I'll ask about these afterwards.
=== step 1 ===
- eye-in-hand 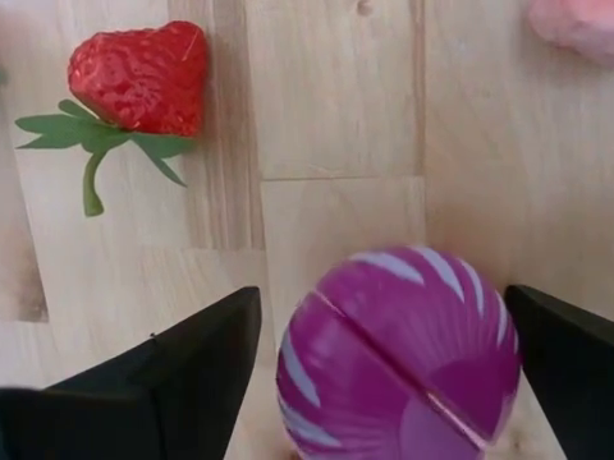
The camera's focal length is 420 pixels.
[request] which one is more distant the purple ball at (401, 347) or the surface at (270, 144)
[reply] I'd go with the surface at (270, 144).
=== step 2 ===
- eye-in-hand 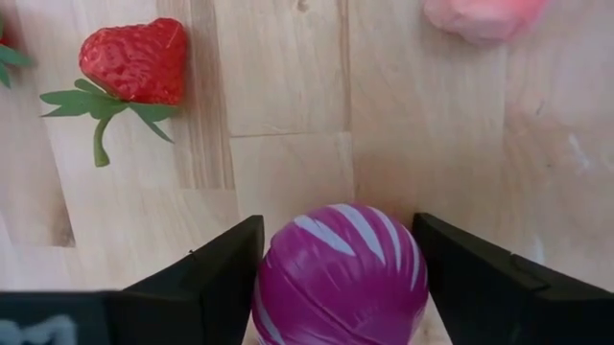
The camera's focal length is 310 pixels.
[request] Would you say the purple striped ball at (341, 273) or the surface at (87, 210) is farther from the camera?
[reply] I think the surface at (87, 210).
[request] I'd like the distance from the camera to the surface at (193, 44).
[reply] Somewhere near 4.5 in.
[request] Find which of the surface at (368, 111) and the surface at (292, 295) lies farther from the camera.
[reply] Farther: the surface at (368, 111)
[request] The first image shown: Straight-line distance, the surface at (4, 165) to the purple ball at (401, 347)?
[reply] roughly 6.0 in
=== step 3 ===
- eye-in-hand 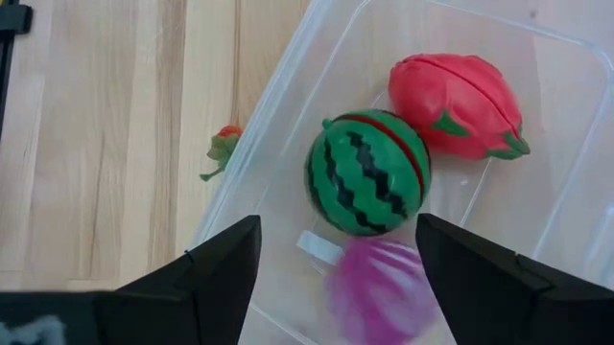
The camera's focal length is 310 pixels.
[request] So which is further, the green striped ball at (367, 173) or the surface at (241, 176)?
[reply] Probably the surface at (241, 176).
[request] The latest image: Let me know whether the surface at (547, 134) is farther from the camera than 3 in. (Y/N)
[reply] Y.
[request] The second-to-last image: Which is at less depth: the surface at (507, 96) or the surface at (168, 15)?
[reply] The surface at (507, 96) is nearer the lens.
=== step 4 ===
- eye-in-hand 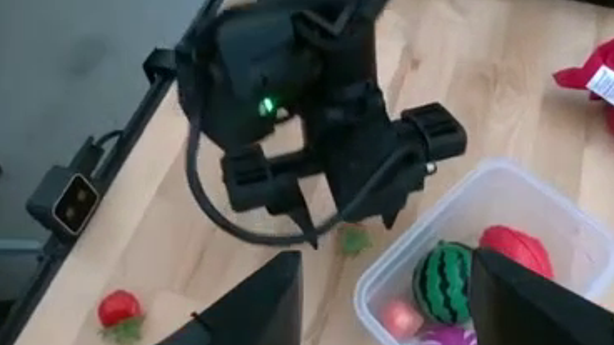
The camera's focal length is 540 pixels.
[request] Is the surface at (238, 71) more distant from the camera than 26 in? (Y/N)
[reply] N.
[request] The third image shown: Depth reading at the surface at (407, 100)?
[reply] It's roughly 6.0 in from the lens.
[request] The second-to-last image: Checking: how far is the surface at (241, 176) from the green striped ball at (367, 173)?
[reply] I get 4.2 in.
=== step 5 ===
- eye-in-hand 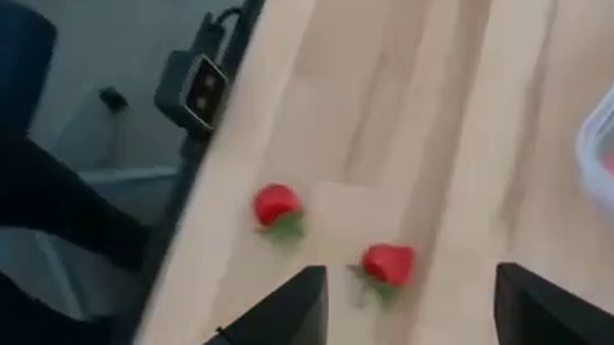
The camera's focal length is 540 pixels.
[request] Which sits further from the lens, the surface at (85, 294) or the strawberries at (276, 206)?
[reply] The surface at (85, 294) is deeper.
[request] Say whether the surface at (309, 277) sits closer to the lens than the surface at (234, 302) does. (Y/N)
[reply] Y.
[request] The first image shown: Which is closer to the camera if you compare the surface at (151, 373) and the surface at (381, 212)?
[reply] It's the surface at (151, 373).
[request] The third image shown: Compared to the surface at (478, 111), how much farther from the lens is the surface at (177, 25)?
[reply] by 4.3 in
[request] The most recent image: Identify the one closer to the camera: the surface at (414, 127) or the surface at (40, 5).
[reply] The nearer one is the surface at (414, 127).
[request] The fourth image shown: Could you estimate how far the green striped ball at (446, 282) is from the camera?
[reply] Roughly 15.2 in.
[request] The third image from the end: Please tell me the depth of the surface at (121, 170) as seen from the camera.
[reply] Its depth is about 9.4 in.
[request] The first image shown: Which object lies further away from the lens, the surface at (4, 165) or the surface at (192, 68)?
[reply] Looks like the surface at (4, 165).
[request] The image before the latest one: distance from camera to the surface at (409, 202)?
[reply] 19.3 in.
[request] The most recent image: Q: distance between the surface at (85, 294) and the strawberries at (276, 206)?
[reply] Close to 44.3 in.
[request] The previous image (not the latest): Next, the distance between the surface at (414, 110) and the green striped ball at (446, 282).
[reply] That's roughly 5.3 in.
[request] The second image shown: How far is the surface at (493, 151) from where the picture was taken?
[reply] About 3.8 in.
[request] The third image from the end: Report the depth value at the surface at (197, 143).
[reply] Its depth is about 8.9 in.
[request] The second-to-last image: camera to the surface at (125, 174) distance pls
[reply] It's 20.4 in away.
